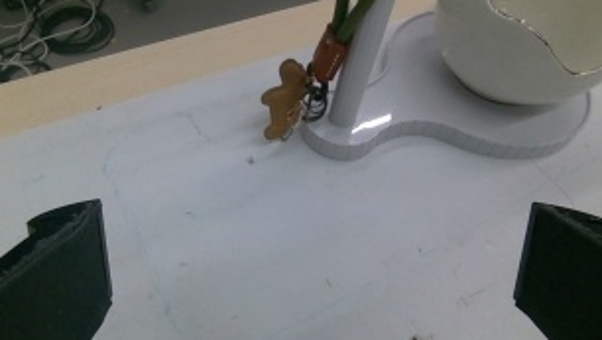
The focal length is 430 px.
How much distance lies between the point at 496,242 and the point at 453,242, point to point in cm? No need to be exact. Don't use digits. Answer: three centimetres
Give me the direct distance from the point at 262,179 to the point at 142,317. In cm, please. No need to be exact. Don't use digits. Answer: twelve centimetres
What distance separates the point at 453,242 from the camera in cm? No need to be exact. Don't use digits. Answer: twenty-eight centimetres
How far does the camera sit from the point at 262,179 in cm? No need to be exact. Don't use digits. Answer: twenty-nine centimetres
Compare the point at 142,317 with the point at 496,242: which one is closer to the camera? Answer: the point at 142,317
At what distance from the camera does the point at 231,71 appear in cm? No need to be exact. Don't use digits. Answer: thirty-five centimetres
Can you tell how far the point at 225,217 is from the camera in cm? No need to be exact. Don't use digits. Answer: twenty-seven centimetres
